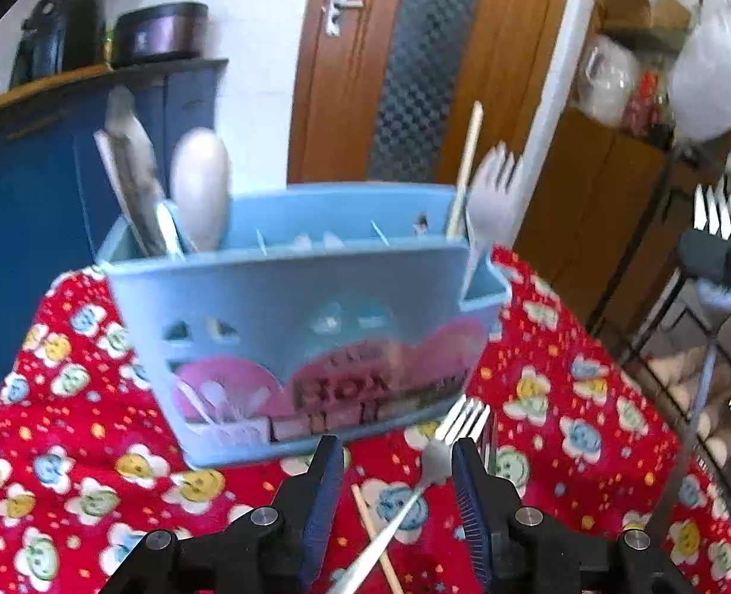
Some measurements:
> The surface at column 592, row 444 nearer to the lens than the blue caddy at column 302, row 308? True or false?
false
> Judging from the image, how far is the metal fork at column 409, row 508 from the red flowered cloth at column 561, row 407?
140 mm
> Distance of the blue caddy at column 302, row 308 relative to the white plastic fork at column 494, row 190?
127 mm
> Which is nearer to the camera, would you say: the white spoon at column 201, row 184 or the white plastic fork at column 494, row 190?
the white spoon
> What is the true 3D distance from the white spoon at column 201, row 184 to the surface at column 233, row 164?
1308 mm
> Would you say the red flowered cloth at column 561, row 407 sits under 290 mm away from the camera? True or false?
true
> What is the depth value of the surface at column 622, row 546?
49 mm
